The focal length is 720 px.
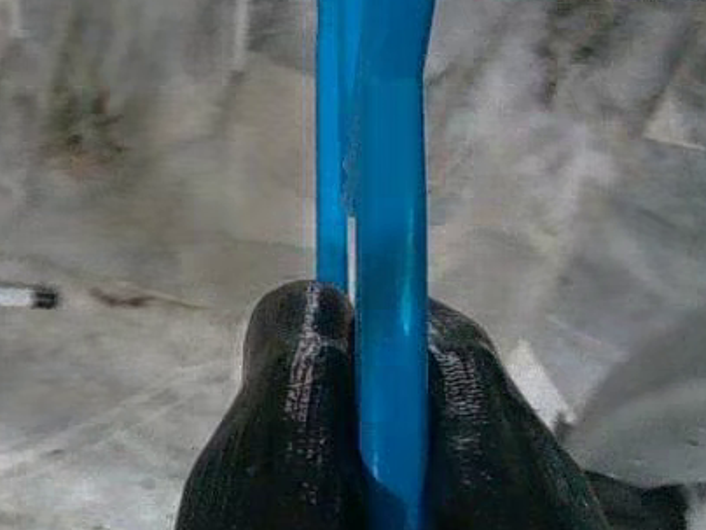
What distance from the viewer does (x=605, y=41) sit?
1.23 meters

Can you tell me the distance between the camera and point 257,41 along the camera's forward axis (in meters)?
1.19

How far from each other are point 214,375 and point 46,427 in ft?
0.68

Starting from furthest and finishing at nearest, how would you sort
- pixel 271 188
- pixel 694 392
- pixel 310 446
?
pixel 271 188 → pixel 694 392 → pixel 310 446

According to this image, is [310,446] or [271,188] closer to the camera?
[310,446]

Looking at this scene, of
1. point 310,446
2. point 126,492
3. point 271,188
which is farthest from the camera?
point 271,188

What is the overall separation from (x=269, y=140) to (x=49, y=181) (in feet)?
1.07

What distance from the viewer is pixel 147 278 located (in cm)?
93.8

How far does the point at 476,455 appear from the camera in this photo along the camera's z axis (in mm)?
62

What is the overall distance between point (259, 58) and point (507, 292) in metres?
0.56

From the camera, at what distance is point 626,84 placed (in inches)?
46.18

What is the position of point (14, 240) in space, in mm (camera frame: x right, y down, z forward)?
(-467, -34, 961)

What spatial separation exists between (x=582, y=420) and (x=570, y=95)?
833 millimetres

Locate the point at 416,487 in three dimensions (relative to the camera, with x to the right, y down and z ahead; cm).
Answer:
(0.6, 2.0, 6.3)

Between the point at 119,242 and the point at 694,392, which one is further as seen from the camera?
the point at 119,242

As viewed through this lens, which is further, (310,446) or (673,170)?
(673,170)

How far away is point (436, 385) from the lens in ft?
0.23

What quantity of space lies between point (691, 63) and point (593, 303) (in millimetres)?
510

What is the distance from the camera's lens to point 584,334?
3.045 ft

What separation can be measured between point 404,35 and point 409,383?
33 millimetres

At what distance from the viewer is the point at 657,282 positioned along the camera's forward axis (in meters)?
0.97

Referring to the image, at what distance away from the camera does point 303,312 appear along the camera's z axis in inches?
2.90

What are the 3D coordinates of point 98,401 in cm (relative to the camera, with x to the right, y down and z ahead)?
(-31.0, 16.7, 85.1)
